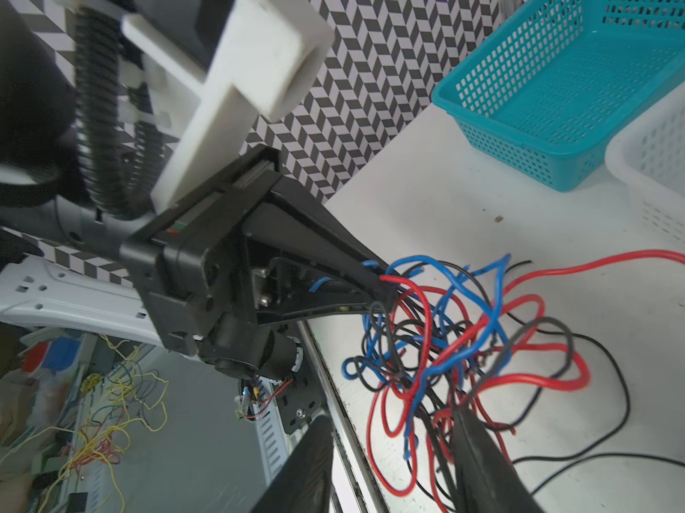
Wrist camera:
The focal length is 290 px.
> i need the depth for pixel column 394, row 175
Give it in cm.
It's roughly 58.7cm from the lens.
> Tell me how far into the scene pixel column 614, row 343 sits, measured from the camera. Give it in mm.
Its depth is about 257mm.
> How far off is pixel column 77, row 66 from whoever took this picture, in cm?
Roughly 10.7cm from the viewpoint.
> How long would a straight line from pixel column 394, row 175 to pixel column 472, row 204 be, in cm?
About 19.0cm apart.
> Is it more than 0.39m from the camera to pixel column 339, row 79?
yes
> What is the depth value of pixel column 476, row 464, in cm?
6.6cm.
